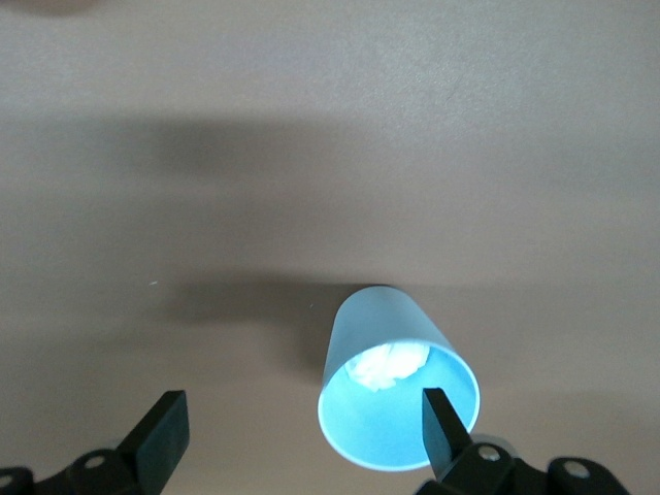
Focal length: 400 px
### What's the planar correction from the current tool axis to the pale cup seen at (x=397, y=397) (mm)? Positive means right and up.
[50, -35]

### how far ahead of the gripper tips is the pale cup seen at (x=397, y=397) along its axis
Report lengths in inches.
2.6

